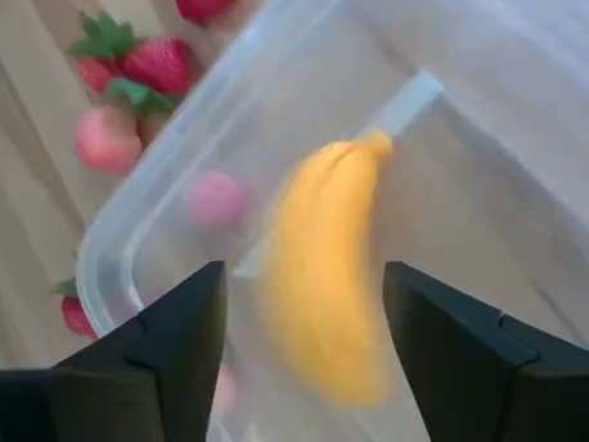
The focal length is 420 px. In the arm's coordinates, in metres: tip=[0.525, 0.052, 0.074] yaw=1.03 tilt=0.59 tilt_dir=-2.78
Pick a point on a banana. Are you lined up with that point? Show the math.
Banana: at (320, 305)
Going straight down, the gripper lands at: (362, 263)
Error right in the picture ≈ -0.014 m
Error up in the picture ≈ -0.015 m
Picture right, in the arm's axes = (cos(yaw), sin(yaw)) = (cos(1.03), sin(1.03)) = (0.515, 0.857)
Picture up, in the arm's axes = (-sin(yaw), cos(yaw)) = (-0.857, 0.515)
Move = error right · picture right + error up · picture up = -0.014 · (0.515, 0.857) + (-0.015) · (-0.857, 0.515) = (0.006, -0.020) m
Goal = tip + move = (0.525, 0.052) + (0.006, -0.020) = (0.531, 0.032) m
Distance to move = √(0.006² + (-0.020)²) = 0.021 m
Lined up (within 0.02 m)? 0.021 ≥ 0.02, so no
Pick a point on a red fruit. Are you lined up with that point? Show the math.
Red fruit: at (155, 64)
Going straight down, the gripper lands at: (362, 263)
Error right in the picture ≈ -0.095 m
Error up in the picture ≈ 0.083 m
Picture right, in the arm's axes = (cos(yaw), sin(yaw)) = (cos(1.03), sin(1.03)) = (0.515, 0.857)
Picture up, in the arm's axes = (-sin(yaw), cos(yaw)) = (-0.857, 0.515)
Move = error right · picture right + error up · picture up = -0.095 · (0.515, 0.857) + 0.083 · (-0.857, 0.515) = (-0.120, -0.039) m
Goal = tip + move = (0.525, 0.052) + (-0.120, -0.039) = (0.405, 0.013) m
Distance to move = √((-0.120)² + (-0.039)²) = 0.126 m
Lined up (within 0.02 m)? 0.126 ≥ 0.02, so no
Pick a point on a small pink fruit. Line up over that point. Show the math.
Small pink fruit: at (110, 145)
Going straight down, the gripper lands at: (362, 263)
Error right in the picture ≈ -0.124 m
Error up in the picture ≈ 0.049 m
Picture right, in the arm's axes = (cos(yaw), sin(yaw)) = (cos(1.03), sin(1.03)) = (0.515, 0.857)
Picture up, in the arm's axes = (-sin(yaw), cos(yaw)) = (-0.857, 0.515)
Move = error right · picture right + error up · picture up = -0.124 · (0.515, 0.857) + 0.049 · (-0.857, 0.515) = (-0.106, -0.081) m
Goal = tip + move = (0.525, 0.052) + (-0.106, -0.081) = (0.419, -0.029) m
Distance to move = √((-0.106)² + (-0.081)²) = 0.133 m
Lined up to begin with (within 0.02 m)? 0.133 ≥ 0.02, so no
